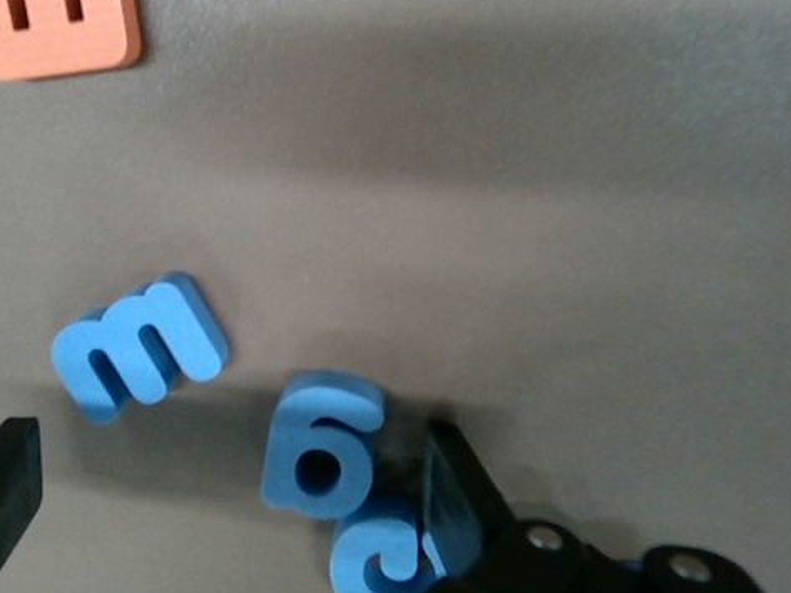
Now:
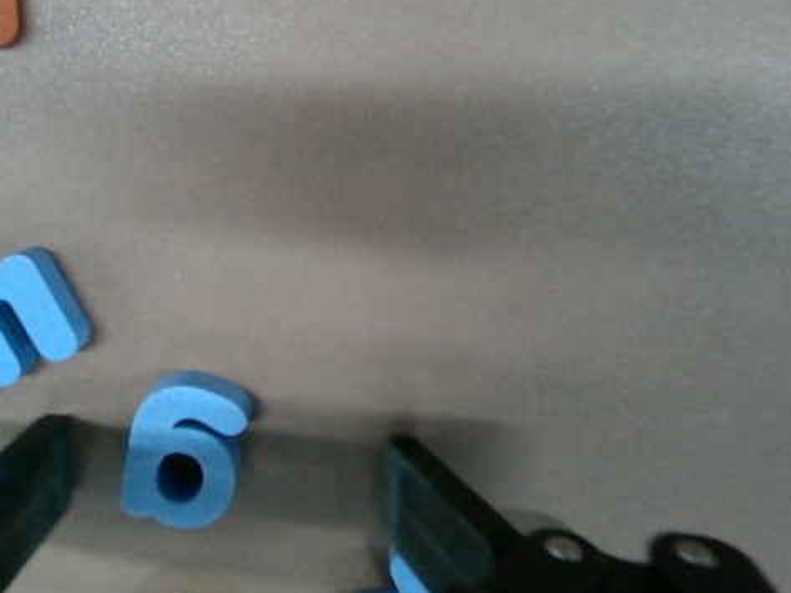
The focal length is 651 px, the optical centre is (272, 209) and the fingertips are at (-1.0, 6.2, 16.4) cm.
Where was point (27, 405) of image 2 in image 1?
[171, 417]
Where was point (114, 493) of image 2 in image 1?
[256, 489]
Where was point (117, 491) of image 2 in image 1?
[258, 487]
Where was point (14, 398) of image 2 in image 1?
[159, 413]
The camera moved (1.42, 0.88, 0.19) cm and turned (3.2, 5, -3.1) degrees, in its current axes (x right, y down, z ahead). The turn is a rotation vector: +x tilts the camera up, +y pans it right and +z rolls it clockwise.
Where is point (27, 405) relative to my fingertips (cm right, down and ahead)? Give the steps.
Same point in image 1: (171, 417)
Lens distortion: small
Corrected for the turn = (171, 417) rotated by (-3.2, -5, 3.1) degrees = (97, 455)
Disparity in x = 97 - 27 = 70 px
Pixels from centre = 97 - 272 = -175 px
Depth = (focal length × move right - pixels from centre × move ahead) / disparity = (651 × 1.42 - (-175) × 0.19) / 70 = (924.42 - (-33.25)) / 70 = 957.67 / 70 = 13.7 cm
Right of the camera = (x - centre x) × depth / focal length = (27 - 272) × 13.7 / 651 = -5.2 cm
Down from the camera = (y - centre y) × depth / focal length = (405 - 209) × 13.7 / 651 = 4.1 cm
From the fingertips = (right, down, depth) - fingertips = (-5.2, 4.1, 13.7) - (-1.0, 6.2, 16.4) = (-4.2, -2.1, -2.7) cm
Between the fingers? no
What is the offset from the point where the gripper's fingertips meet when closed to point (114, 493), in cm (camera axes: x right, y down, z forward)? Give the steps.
Same point in image 1: (256, 489)
Lens distortion: small
Corrected for the turn = (256, 489) rotated by (-3.2, -5, 3.1) degrees = (181, 532)
Disparity in x = 181 - 114 = 67 px
Pixels from centre = 181 - 272 = -91 px
Depth = (focal length × move right - pixels from centre × move ahead) / disparity = (651 × 1.42 - (-91) × 0.19) / 67 = (924.42 - (-17.29)) / 67 = 941.71 / 67 = 14.1 cm
Right of the camera = (x - centre x) × depth / focal length = (114 - 272) × 14.1 / 651 = -3.4 cm
Down from the camera = (y - centre y) × depth / focal length = (493 - 209) × 14.1 / 651 = 6.2 cm
From the fingertips = (right, down, depth) - fingertips = (-3.4, 6.2, 14.1) - (-1.0, 6.2, 16.4) = (-2.4, 0.0, -2.3) cm
Between the fingers? maybe
